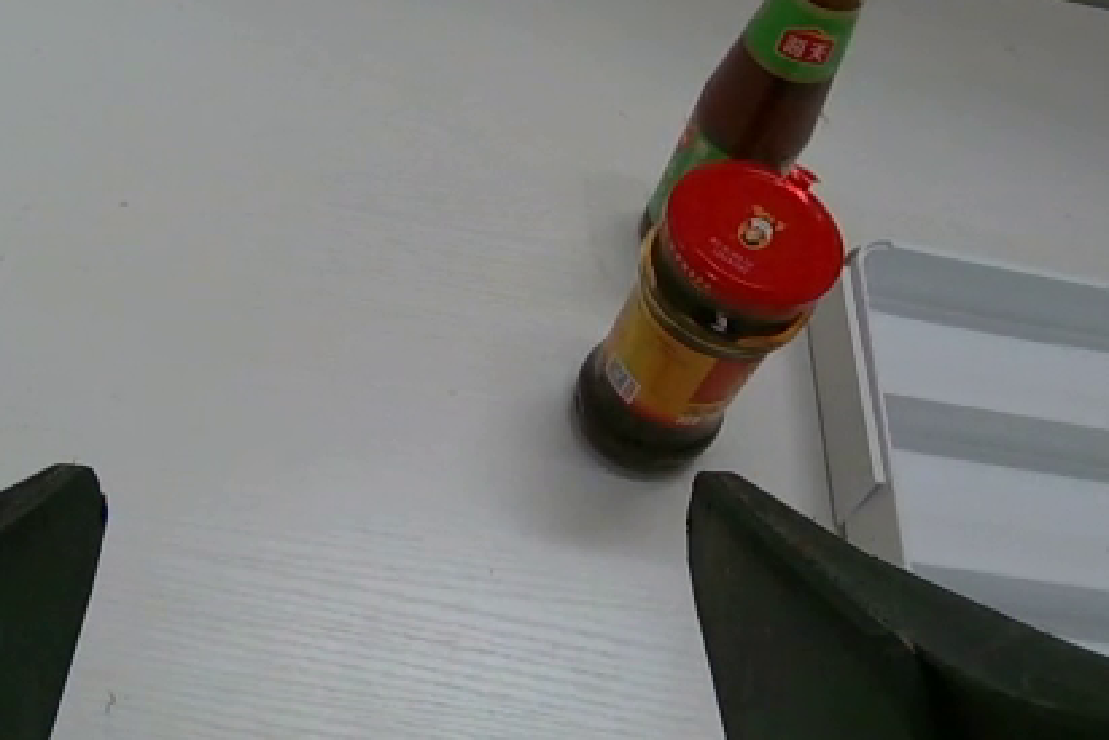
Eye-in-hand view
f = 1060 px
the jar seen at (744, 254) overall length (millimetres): 144
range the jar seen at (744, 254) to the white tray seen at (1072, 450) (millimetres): 246
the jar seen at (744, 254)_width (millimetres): 55
